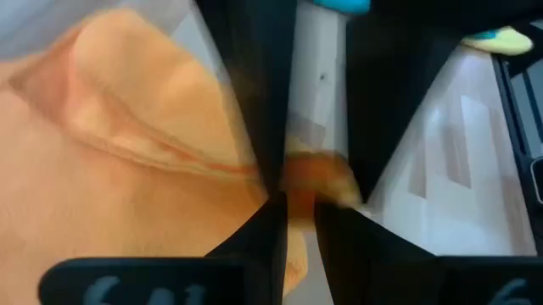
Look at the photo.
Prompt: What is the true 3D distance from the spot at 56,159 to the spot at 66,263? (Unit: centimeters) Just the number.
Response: 13.7

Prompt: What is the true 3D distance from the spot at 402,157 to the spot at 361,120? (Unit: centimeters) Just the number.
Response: 15.4

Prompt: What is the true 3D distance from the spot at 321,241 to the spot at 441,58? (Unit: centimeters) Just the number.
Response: 6.7

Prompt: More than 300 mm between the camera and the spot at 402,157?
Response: No

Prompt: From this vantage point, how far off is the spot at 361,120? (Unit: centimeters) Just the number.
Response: 8.1

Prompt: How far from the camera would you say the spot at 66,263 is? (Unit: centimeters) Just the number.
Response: 3.5

